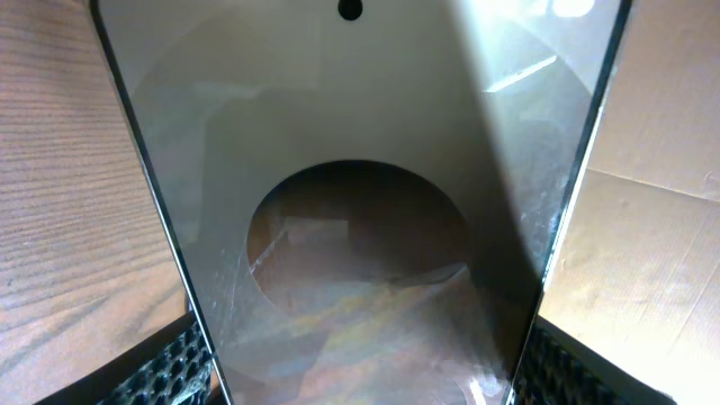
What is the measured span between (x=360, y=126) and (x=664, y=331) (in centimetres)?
94.7

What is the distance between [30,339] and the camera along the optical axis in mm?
213

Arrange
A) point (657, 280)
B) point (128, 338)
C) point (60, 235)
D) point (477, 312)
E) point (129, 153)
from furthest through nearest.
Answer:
point (657, 280) > point (128, 338) > point (129, 153) > point (60, 235) > point (477, 312)

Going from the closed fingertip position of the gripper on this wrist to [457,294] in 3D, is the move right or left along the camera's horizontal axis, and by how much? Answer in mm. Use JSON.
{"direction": "right", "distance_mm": 22}

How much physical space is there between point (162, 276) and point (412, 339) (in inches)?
10.62

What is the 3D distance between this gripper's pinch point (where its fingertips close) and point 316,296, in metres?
0.021

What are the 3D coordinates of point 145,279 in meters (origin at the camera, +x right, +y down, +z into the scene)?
(-0.166, 0.059, 0.277)

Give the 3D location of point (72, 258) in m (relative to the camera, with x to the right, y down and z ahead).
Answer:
(-0.176, 0.034, 0.220)

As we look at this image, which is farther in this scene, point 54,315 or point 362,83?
point 54,315

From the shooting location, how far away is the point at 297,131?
0.211 ft

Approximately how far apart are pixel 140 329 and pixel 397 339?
282 millimetres

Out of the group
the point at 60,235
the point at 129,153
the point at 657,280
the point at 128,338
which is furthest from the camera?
the point at 657,280

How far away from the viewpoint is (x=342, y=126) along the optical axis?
6.4cm

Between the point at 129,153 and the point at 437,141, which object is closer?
the point at 437,141

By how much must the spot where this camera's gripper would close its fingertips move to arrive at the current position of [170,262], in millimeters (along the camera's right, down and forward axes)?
(-155, 15, 200)

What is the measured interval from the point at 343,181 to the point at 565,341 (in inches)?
2.28

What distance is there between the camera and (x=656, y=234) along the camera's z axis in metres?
0.710

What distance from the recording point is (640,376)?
763 mm

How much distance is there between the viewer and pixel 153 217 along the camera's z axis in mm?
265

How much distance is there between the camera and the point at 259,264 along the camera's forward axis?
0.255 feet

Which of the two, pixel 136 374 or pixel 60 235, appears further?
pixel 60 235

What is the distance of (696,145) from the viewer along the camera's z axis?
65.8 cm

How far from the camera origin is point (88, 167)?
211mm

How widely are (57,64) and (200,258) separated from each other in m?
0.177

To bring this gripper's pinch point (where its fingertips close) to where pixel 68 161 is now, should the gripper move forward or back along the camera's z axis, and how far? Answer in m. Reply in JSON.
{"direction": "forward", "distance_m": 0.104}

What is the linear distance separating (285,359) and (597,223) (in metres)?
0.830

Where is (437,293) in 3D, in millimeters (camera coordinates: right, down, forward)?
(16, 20, 80)
